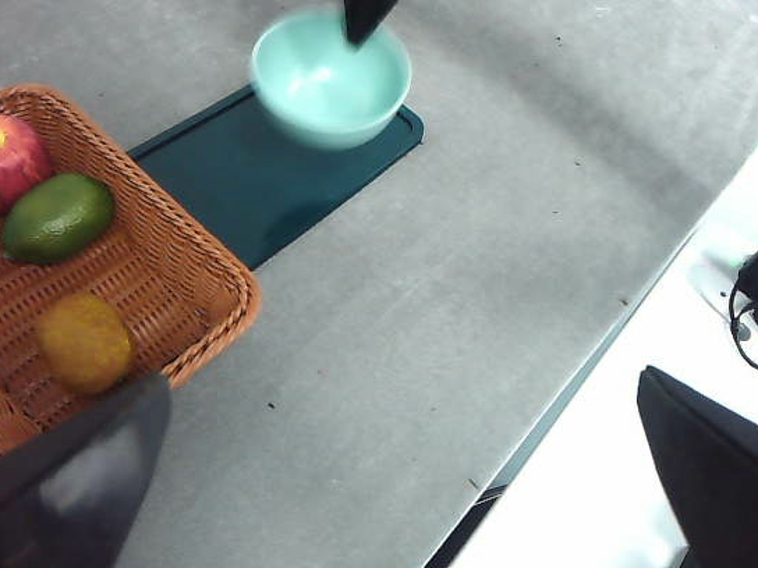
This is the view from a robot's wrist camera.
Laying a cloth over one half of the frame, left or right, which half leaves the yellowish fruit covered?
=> left
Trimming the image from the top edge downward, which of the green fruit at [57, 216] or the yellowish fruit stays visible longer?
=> the yellowish fruit
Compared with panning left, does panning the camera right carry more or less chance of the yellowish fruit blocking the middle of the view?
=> less
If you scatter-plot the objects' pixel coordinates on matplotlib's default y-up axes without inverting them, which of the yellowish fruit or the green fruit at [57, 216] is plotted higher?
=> the yellowish fruit
